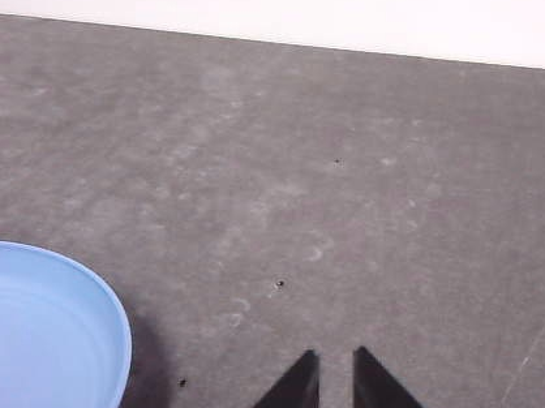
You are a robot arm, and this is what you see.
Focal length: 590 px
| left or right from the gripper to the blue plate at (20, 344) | Left |
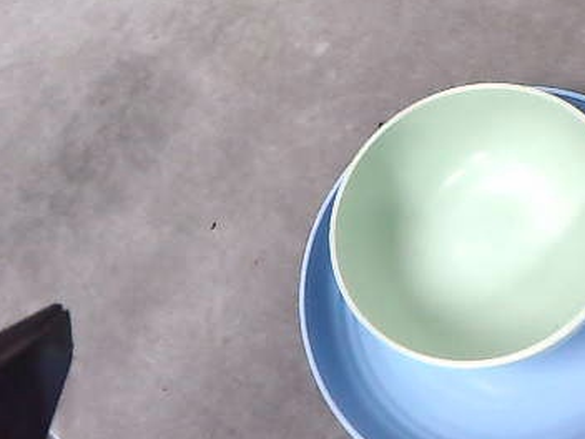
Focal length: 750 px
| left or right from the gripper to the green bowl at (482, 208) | Right |
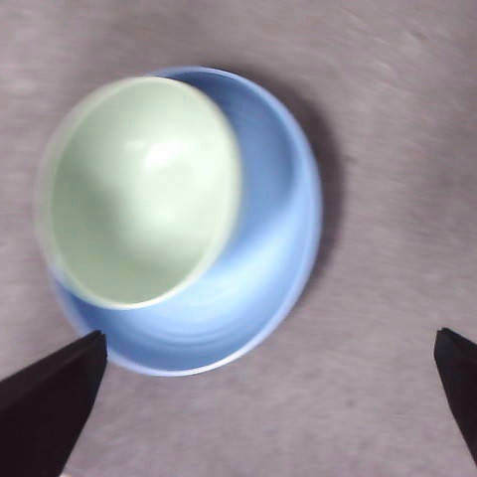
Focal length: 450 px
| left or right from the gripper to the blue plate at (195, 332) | Left |
